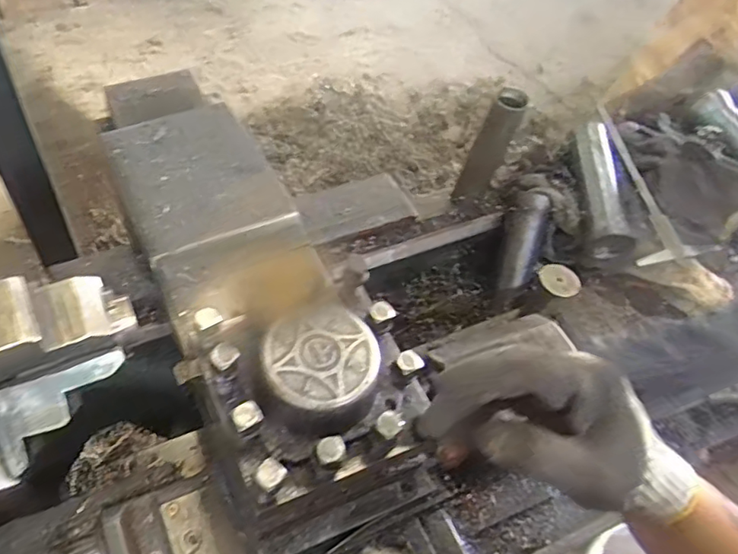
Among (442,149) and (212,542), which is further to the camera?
(442,149)

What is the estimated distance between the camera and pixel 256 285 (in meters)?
0.656

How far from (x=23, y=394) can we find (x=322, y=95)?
170.5cm

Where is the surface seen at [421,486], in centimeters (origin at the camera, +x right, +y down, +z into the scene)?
(4.3, 18.4, 51.3)

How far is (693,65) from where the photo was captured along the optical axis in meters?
1.108

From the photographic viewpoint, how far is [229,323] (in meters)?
0.452

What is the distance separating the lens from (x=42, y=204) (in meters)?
0.943

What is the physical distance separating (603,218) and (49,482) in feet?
2.948

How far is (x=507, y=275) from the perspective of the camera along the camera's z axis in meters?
0.833

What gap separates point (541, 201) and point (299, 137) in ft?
3.987

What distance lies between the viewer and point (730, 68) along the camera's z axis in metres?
1.029

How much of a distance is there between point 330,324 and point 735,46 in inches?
80.35

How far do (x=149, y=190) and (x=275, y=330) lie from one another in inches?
13.68

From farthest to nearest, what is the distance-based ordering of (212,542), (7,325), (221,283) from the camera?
(221,283) > (212,542) > (7,325)

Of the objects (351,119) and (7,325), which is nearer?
(7,325)

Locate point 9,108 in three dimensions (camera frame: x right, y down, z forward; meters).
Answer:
(-0.563, -0.265, 0.826)

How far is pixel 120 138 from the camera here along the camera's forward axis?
27.16 inches

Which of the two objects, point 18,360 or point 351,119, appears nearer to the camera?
point 18,360

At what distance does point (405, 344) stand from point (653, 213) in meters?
0.348

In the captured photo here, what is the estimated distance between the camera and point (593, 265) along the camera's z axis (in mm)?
802

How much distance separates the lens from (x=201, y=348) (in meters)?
0.442

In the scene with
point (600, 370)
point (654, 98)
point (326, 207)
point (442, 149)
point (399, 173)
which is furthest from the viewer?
point (442, 149)

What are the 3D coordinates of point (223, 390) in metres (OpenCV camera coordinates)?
(-0.110, 0.085, 0.418)
